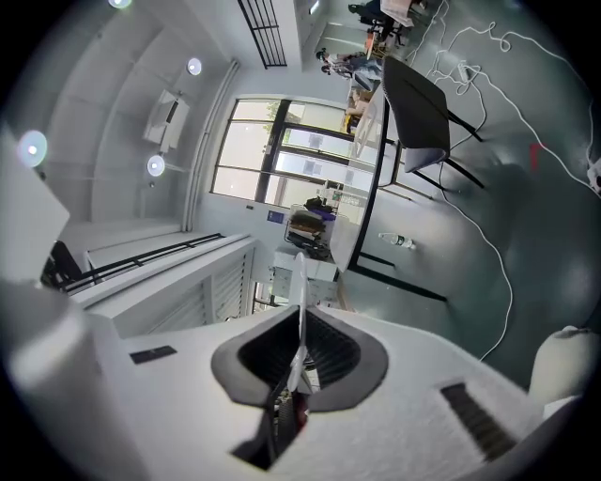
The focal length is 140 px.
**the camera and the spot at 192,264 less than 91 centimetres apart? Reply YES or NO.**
NO

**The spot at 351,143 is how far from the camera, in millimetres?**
3765 millimetres

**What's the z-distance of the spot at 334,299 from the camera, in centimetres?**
389.7 centimetres

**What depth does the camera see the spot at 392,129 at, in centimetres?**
147.9 centimetres

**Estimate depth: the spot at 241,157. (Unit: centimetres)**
413.5 centimetres

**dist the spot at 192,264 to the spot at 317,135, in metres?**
4.624 metres

